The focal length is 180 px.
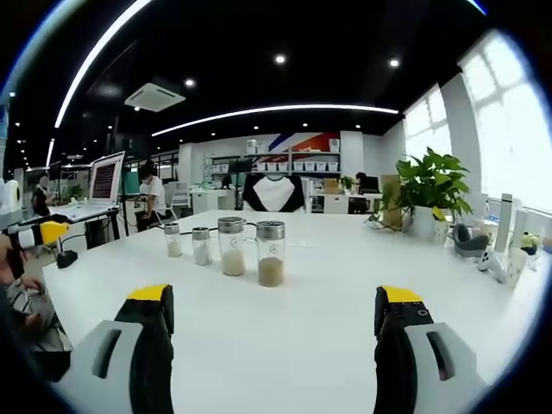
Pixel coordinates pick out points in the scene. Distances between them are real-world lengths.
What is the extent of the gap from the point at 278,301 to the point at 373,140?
5487 mm

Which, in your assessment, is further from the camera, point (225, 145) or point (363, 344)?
point (225, 145)

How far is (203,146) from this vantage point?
552.9cm

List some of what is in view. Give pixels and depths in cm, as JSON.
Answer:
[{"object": "person", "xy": [153, 197], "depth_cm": 197.3}, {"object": "potted plant", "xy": [427, 194], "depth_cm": 49.3}]

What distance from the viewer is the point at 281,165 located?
508.9 cm

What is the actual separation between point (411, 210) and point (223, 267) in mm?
706

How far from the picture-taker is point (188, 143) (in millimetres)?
5193

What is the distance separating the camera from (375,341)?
0.160m

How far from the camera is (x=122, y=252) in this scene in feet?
1.345

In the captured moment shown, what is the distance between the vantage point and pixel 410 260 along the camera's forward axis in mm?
382

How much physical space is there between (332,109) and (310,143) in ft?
4.164

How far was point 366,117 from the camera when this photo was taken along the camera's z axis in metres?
4.029

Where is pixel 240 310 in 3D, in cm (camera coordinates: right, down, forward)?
(-5.4, 16.5, 25.3)

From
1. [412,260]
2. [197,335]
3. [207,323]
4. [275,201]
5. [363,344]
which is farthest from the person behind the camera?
[275,201]

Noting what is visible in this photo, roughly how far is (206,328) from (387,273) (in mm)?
379

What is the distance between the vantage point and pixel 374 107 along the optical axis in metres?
2.885

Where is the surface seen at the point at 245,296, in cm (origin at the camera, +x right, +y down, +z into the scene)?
(-5.1, 15.9, 29.2)

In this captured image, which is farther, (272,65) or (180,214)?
(180,214)
